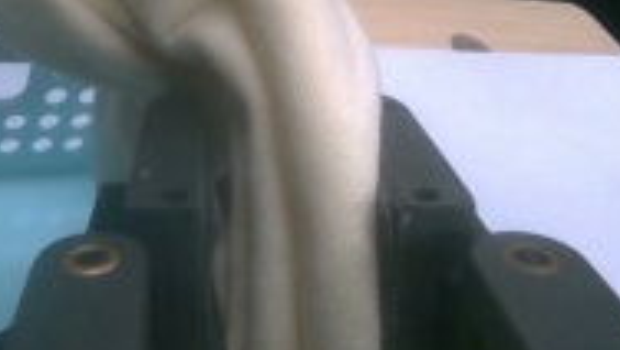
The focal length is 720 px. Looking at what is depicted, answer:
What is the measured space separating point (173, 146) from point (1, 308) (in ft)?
0.75

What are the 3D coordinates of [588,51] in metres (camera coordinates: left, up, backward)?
(-0.272, 0.124, -0.746)

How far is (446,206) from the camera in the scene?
8.0cm

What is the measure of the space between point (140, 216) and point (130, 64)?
0.03m

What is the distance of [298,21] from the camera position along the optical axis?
8.5 cm

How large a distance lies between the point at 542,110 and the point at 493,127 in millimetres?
69

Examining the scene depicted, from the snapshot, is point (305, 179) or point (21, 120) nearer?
point (305, 179)

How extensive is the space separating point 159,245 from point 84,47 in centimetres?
3.5

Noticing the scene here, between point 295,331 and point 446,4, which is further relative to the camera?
point 446,4

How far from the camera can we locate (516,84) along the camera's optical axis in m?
0.59

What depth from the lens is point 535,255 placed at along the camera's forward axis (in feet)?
0.25

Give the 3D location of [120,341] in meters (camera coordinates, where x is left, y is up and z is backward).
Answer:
(0.016, -0.014, -0.059)

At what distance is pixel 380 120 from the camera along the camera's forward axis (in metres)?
0.10

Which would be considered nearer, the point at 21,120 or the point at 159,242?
the point at 159,242

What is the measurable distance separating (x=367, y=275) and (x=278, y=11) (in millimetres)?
32

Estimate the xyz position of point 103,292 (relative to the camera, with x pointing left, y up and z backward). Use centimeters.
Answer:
(1.9, -1.1, -6.5)

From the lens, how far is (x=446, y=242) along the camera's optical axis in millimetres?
80

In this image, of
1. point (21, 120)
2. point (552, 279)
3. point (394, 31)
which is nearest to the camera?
point (552, 279)

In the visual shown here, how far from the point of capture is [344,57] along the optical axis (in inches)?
3.49

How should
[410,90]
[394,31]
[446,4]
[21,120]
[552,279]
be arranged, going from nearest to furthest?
[552,279] → [21,120] → [410,90] → [394,31] → [446,4]

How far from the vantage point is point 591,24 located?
79.3cm

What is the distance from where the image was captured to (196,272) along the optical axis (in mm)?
77
